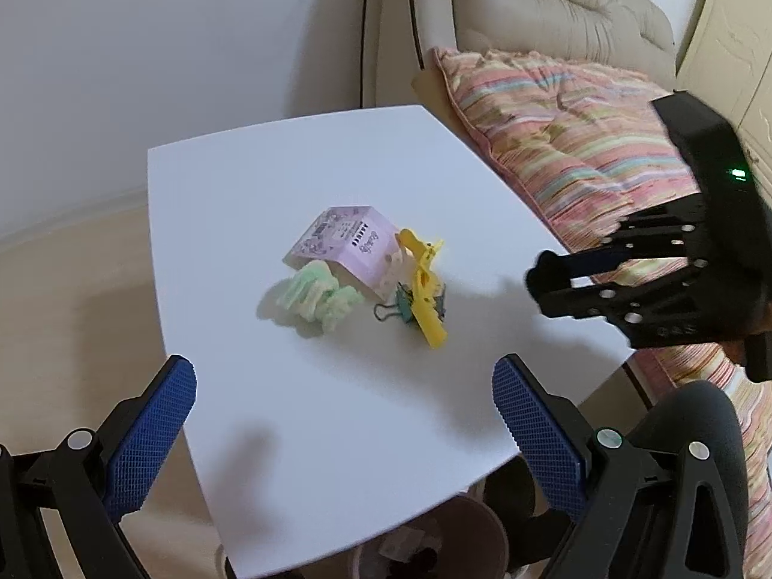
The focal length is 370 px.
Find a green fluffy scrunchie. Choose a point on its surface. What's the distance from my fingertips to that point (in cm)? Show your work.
Where the fingertips would meet: pixel (344, 356), depth ≈ 13.1 cm
Green fluffy scrunchie: pixel (317, 295), depth ≈ 21.8 cm
Ahead = object depth − fingertip depth = 21.8 − 13.1 = 8.7 cm
Right of the fingertips ≈ -1.6 cm
Down from the fingertips ≈ -1.4 cm
Total distance = √(ahead² + right² + down²) = √(8.7² + (-1.6)² + (-1.4)²) = 9.0 cm
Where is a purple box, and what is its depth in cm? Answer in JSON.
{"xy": [347, 244], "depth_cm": 25.6}
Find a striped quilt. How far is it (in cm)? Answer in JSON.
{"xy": [580, 136], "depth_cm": 53.8}
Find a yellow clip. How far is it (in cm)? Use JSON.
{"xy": [424, 286], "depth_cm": 24.0}
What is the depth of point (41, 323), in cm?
68.3
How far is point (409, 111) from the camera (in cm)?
43.9
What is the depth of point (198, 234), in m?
0.28
